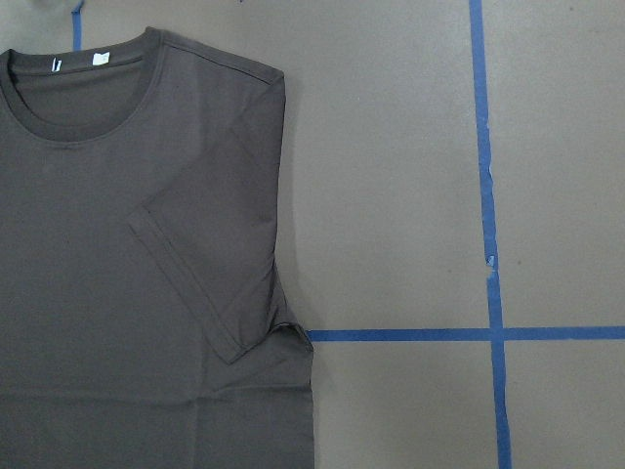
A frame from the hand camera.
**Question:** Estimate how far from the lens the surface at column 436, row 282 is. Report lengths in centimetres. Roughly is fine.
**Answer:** About 38 centimetres from the camera.

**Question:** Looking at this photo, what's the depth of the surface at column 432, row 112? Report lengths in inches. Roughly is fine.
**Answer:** About 15 inches from the camera.

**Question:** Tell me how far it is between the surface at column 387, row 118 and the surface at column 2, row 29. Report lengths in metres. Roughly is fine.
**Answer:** Around 0.44 metres.

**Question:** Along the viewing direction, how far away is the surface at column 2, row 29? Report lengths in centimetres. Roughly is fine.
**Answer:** I'd estimate 50 centimetres.

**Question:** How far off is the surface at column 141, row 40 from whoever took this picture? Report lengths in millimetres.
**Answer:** Around 455 millimetres.

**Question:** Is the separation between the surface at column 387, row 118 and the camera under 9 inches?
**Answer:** no

